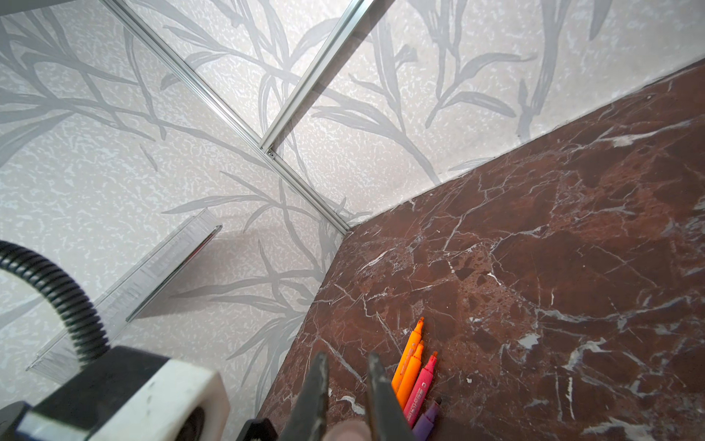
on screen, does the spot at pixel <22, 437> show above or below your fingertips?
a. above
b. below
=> b.
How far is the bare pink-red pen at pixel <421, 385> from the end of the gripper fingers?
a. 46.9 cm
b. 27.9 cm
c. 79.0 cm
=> b.
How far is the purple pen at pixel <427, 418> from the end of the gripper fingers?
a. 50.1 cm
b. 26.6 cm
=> b.
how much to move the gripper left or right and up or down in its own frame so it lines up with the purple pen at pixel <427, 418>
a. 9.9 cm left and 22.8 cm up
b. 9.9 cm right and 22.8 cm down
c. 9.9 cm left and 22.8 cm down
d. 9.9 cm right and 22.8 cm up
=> b.
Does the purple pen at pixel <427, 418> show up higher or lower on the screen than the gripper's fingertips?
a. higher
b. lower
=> b.
